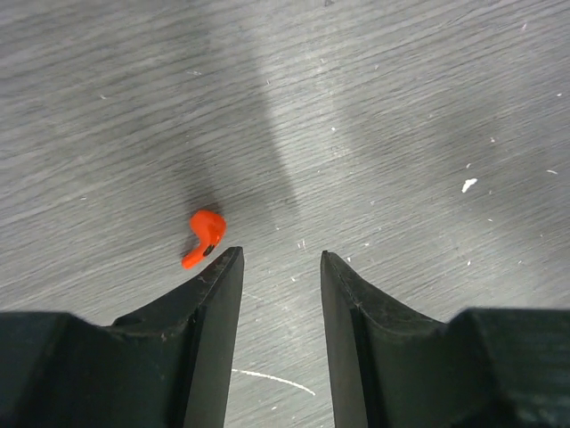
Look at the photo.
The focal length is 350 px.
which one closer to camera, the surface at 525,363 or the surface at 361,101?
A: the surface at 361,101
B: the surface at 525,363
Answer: B
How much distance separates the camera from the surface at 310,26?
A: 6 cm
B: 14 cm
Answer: B
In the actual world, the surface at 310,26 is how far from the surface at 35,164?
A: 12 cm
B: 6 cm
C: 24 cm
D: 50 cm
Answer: A
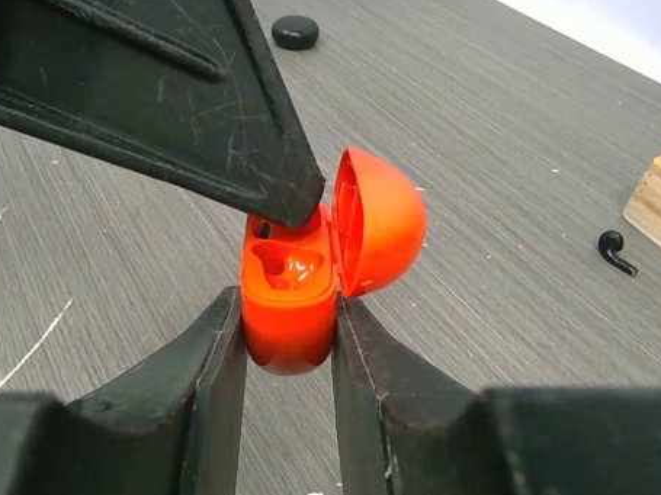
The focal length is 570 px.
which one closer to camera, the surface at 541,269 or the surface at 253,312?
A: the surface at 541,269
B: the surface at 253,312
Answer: B
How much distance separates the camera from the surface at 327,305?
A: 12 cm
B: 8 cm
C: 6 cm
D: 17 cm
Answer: A
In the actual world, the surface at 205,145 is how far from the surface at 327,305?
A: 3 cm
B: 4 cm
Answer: B
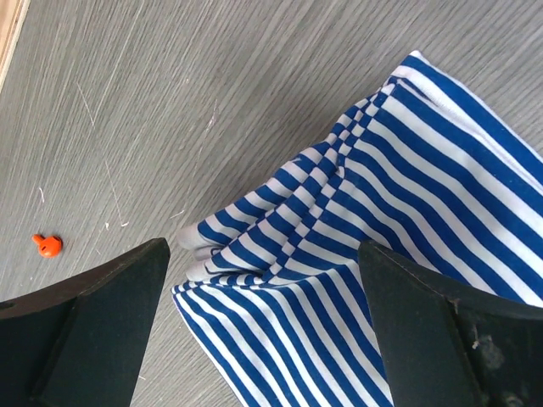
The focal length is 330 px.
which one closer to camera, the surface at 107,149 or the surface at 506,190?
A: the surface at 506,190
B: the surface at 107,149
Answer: A
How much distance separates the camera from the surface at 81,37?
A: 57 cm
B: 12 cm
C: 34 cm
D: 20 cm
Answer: D
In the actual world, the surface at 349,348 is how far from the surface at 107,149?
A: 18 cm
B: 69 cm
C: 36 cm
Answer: A
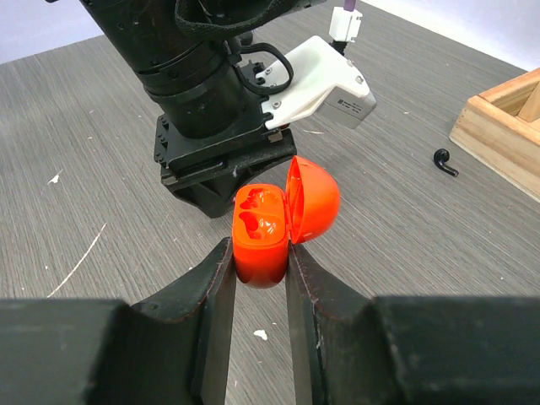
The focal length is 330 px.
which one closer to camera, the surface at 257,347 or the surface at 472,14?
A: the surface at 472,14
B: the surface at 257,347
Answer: B
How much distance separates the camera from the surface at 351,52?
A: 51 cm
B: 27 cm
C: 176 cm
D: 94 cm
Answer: A
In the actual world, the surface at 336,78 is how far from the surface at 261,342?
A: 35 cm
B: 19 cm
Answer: B
